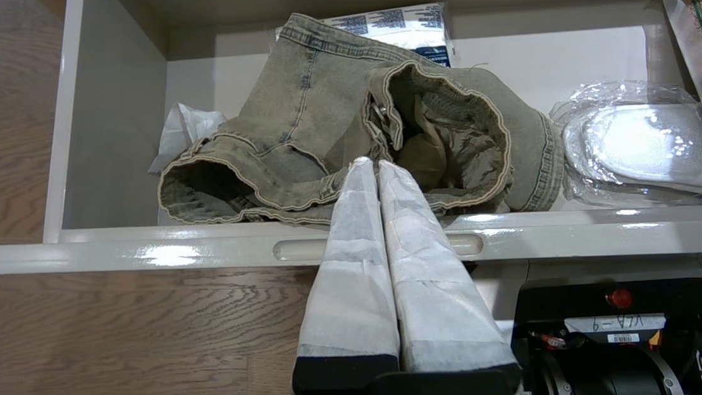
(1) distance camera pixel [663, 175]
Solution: 435 mm
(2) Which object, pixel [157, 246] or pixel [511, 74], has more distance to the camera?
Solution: pixel [511, 74]
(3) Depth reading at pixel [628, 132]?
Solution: 452 mm
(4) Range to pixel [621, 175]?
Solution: 444 mm
